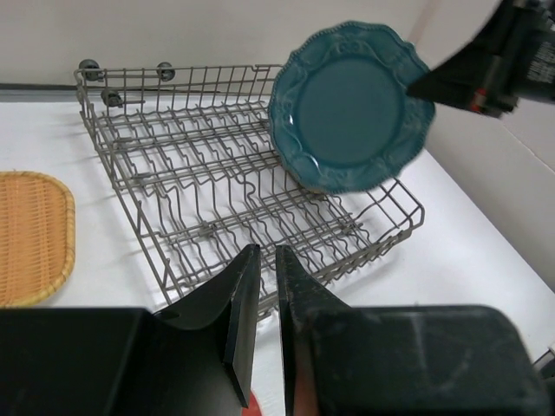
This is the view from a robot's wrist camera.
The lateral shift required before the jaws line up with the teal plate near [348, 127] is 9.3 cm to the right.
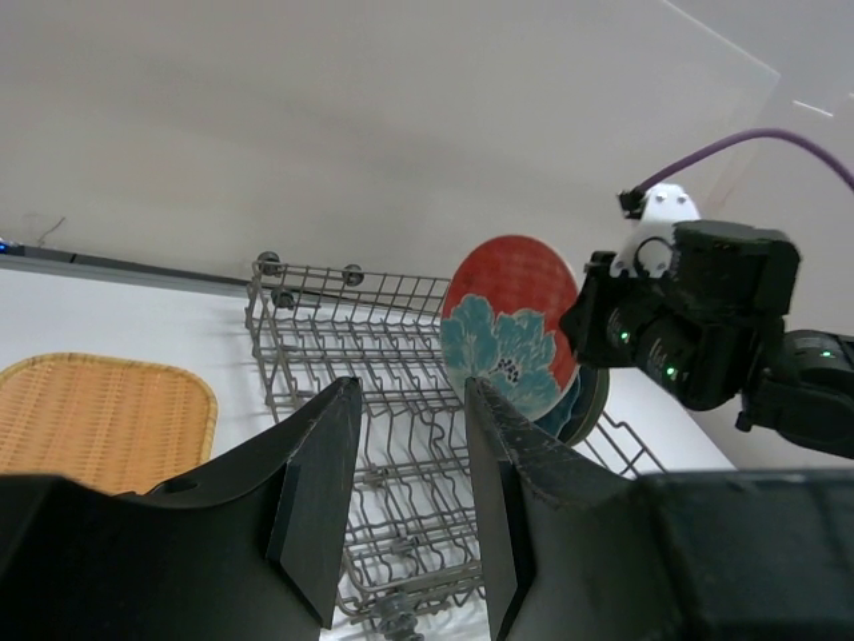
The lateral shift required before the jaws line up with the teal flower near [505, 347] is 9.1 cm to the right.
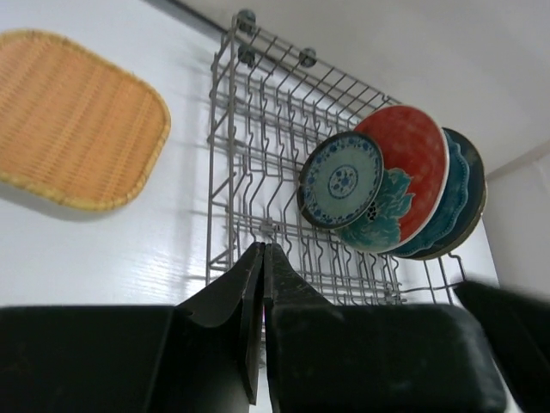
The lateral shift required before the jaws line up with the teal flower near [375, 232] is 13.9 cm to the right.
